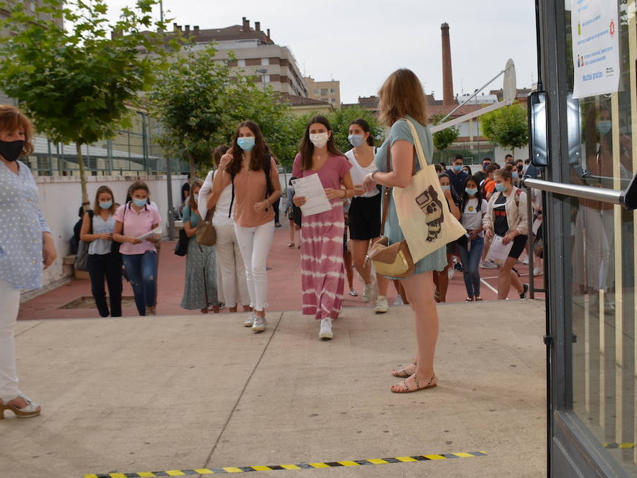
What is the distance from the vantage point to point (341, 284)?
659 cm

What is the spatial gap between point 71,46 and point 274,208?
5912 millimetres

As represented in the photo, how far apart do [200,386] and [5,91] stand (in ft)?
25.3

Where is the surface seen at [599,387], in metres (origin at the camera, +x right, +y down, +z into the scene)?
(0.89, 0.47, 2.43)

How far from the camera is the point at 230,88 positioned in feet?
79.3

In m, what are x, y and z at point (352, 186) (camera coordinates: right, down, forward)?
(0.30, -0.45, 6.69)

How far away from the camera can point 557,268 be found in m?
2.63

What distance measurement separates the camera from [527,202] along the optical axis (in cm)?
799

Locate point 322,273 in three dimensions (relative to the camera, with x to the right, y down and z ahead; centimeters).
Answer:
(4, 29, 661)

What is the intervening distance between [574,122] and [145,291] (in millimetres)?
6632

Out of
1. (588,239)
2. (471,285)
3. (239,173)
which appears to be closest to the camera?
(588,239)

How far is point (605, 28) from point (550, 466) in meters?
1.58

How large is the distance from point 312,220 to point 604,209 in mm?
4456

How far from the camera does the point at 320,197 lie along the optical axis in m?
6.49

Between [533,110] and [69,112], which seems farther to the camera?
[69,112]

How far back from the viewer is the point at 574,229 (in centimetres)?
255

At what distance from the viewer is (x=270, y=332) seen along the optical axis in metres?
6.60

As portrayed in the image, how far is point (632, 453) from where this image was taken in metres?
2.17

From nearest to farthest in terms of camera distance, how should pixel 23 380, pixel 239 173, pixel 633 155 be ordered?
pixel 633 155, pixel 23 380, pixel 239 173

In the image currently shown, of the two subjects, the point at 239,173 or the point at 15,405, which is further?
the point at 239,173

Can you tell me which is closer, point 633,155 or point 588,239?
point 633,155

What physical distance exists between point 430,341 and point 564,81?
2.44 meters

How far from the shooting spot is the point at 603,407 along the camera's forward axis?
7.82 ft
